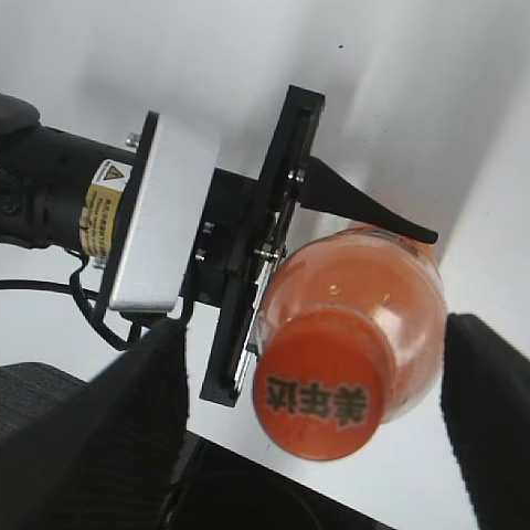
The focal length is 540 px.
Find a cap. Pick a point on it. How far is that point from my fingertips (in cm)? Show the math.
Where the fingertips would meet: pixel (316, 359), depth ≈ 12.1 cm
Cap: pixel (320, 381), depth ≈ 11.0 cm
Forward = object depth - fingertip depth = 11.0 - 12.1 = -1.1 cm
Right of the fingertips ≈ 0.1 cm
Down from the fingertips ≈ 0.2 cm
Total distance = sqrt(forward^2 + right^2 + down^2) = sqrt((-1.1)^2 + 0.1^2 + 0.2^2) = 1.1 cm
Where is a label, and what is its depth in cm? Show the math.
Location: (106, 188)
Edge pixels: (89, 256), (114, 162)
Span in the image = sqrt((114 - 89)^2 + (256 - 162)^2) = 97 px
True span ≈ 4.7 cm
Depth = focal length * true span / span in the image = 540 * 4.7 / 97 = 26.2 cm
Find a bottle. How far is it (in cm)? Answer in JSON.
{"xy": [352, 315], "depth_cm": 12.2}
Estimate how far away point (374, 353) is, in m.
0.11
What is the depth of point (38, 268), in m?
0.40
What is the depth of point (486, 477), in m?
0.10
